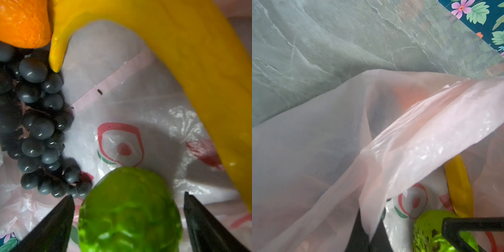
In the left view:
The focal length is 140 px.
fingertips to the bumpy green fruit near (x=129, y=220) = 1.3 cm
